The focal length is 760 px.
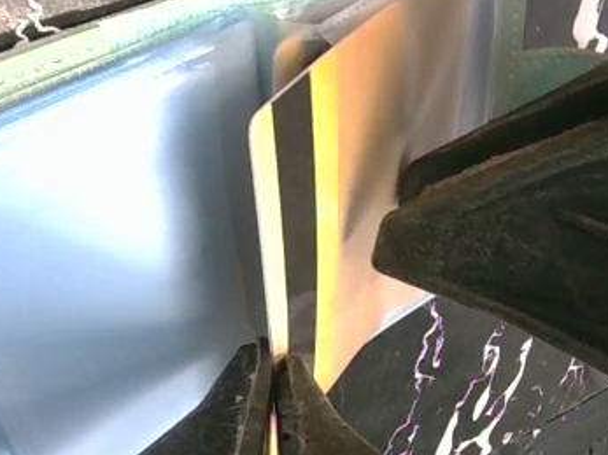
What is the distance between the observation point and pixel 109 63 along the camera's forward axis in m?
0.12

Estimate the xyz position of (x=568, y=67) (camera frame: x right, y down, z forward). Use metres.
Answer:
(0.064, -0.039, 0.188)

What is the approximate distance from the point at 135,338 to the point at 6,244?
3.6 centimetres

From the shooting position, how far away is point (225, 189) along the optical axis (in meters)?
0.15

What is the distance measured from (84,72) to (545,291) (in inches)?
3.49

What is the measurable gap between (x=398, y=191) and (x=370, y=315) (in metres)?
0.03

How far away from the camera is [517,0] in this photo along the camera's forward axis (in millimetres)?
177

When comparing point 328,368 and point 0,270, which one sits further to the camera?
point 328,368

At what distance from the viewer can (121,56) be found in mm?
122

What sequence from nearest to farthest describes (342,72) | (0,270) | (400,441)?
(0,270) < (342,72) < (400,441)

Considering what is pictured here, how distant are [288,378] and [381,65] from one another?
0.222ft

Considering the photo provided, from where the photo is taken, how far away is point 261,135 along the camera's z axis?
0.13m

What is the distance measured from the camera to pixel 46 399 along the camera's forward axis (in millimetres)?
142

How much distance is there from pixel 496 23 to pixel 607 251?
6.7 centimetres

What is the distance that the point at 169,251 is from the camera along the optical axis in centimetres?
14.5

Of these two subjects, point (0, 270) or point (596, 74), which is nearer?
point (0, 270)

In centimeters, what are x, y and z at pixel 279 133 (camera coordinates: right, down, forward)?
(-0.4, -1.7, 13.7)

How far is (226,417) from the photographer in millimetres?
102

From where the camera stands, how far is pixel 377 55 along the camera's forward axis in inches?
5.94

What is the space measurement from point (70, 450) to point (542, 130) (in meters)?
0.12

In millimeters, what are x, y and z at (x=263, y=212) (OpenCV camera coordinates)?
(-8, -3, 140)

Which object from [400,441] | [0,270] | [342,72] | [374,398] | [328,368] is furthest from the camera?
[400,441]

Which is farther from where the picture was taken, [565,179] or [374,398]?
[374,398]
